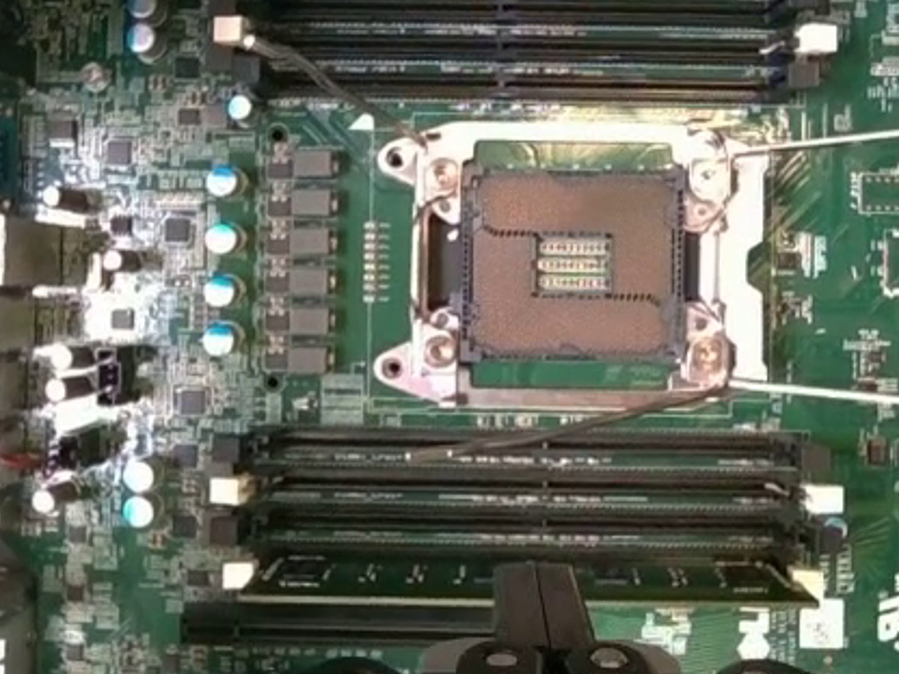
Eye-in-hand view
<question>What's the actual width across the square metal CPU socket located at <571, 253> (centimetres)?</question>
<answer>5.9 centimeters.</answer>
